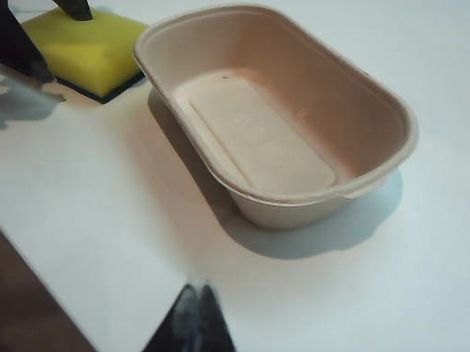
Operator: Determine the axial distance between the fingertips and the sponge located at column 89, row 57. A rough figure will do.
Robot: 22 centimeters.
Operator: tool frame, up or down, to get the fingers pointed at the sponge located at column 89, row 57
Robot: Down.
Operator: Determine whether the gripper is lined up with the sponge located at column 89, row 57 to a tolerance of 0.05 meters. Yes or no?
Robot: No.
